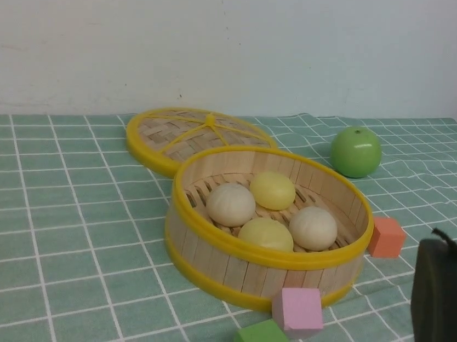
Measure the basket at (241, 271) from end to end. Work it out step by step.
Actual size: about 19.9 cm
Endpoints: (170, 202), (362, 258)
Size in the image = sqrt((362 - 170)^2 + (258 - 202)^2) = 200 px
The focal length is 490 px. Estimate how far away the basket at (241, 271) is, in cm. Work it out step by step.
Depth = focal length * actual size / size in the image = 490 * 19.9 / 200 = 48.8 cm
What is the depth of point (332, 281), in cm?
47.4
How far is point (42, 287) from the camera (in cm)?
41.8
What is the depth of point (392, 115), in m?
1.116
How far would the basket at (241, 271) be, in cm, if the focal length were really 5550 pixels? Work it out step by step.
Depth = focal length * actual size / size in the image = 5550 * 19.9 / 200 = 552.2 cm
